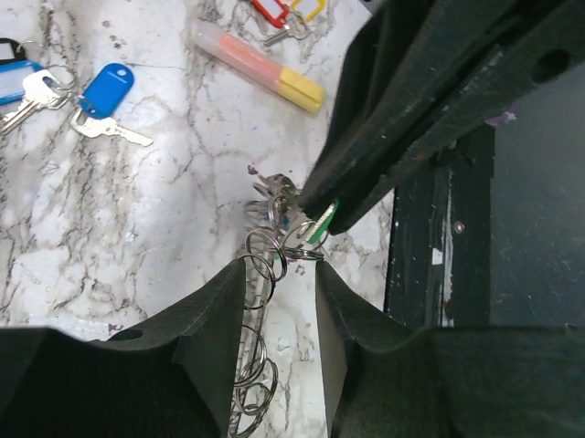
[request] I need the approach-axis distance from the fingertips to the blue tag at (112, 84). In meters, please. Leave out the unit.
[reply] 0.163
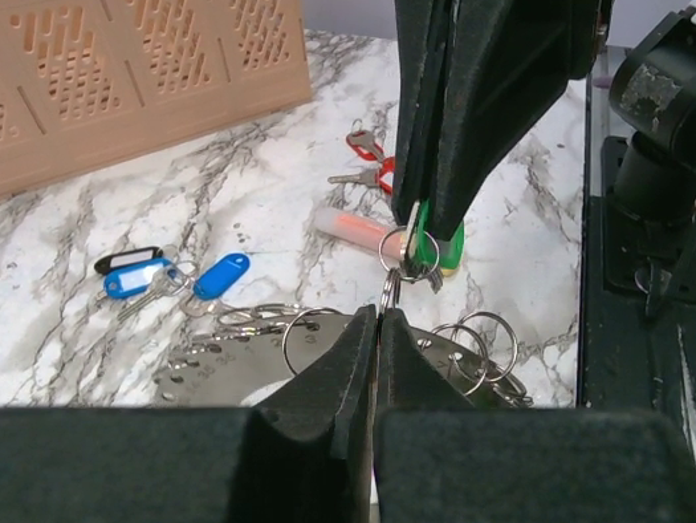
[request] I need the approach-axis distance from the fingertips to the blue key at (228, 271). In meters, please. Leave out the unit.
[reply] 0.155
